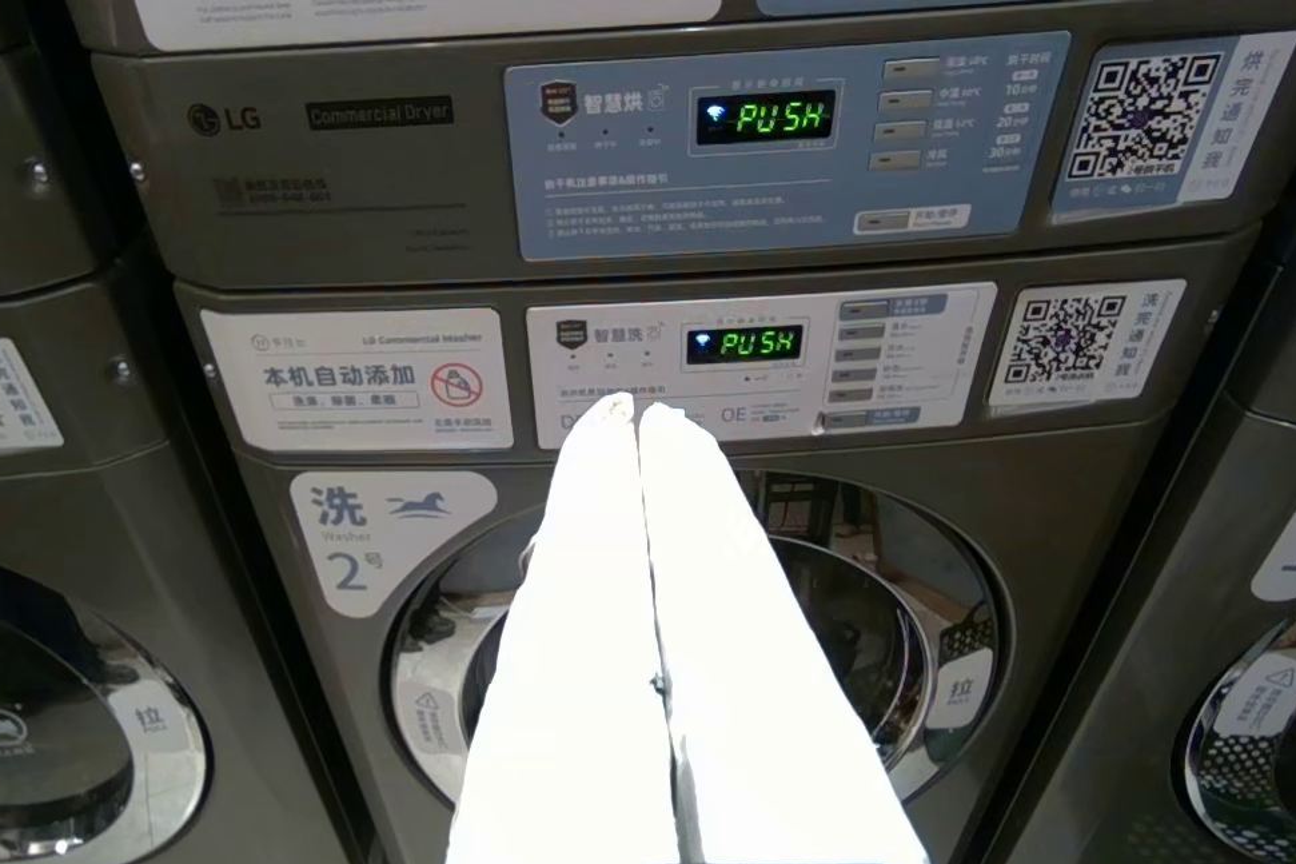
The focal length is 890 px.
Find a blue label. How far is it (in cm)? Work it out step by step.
Location: (830, 144)
Endpoints: (512, 167), (1044, 132)
Size in pixels = sqrt((1044 - 512)^2 + (167 - 132)^2) = 533 px
Actual size ≈ 27.9 cm
Depth = focal length * actual size / size in pixels = 890 * 27.9 / 533 = 46.6 cm
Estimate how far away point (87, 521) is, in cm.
65.5
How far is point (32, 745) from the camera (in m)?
0.841
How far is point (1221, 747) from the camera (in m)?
0.777
